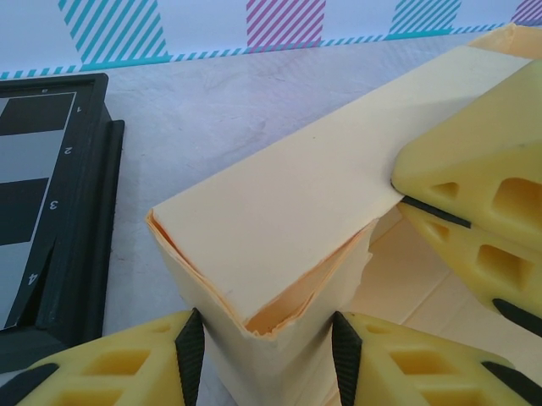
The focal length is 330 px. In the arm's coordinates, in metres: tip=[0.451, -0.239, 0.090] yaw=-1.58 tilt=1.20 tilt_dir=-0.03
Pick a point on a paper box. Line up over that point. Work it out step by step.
Paper box: at (288, 211)
Going straight down, the gripper lands at: (269, 329)
Offset right in the image ≈ 0.003 m
Offset up in the image ≈ 0.016 m
Image right, in the arm's axes = (cos(yaw), sin(yaw)) = (cos(-1.58), sin(-1.58)) = (-0.009, -1.000)
Image up, in the arm's axes = (-sin(yaw), cos(yaw)) = (1.000, -0.009)
Move = offset right × image right + offset up × image up = 0.003 × (-0.009, -1.000) + 0.016 × (1.000, -0.009) = (0.016, -0.003) m
New position = tip + move = (0.451, -0.239) + (0.016, -0.003) = (0.467, -0.242) m
Length of the move = √(0.016² + (-0.003)²) = 0.016 m
Lined up before moving (within 0.02 m)? 0.016 < 0.02, so yes
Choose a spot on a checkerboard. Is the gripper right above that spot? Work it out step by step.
Checkerboard: at (42, 203)
Going straight down, the gripper lands at: (269, 329)
Offset right in the image ≈ -0.107 m
Offset up in the image ≈ 0.071 m
Image right, in the arm's axes = (cos(yaw), sin(yaw)) = (cos(-1.58), sin(-1.58)) = (-0.009, -1.000)
Image up, in the arm's axes = (-sin(yaw), cos(yaw)) = (1.000, -0.009)
Move = offset right × image right + offset up × image up = -0.107 × (-0.009, -1.000) + 0.071 × (1.000, -0.009) = (0.072, 0.106) m
New position = tip + move = (0.451, -0.239) + (0.072, 0.106) = (0.523, -0.133) m
Length of the move = √(0.072² + 0.106²) = 0.128 m
Lined up (within 0.02 m)? 0.128 ≥ 0.02, so no
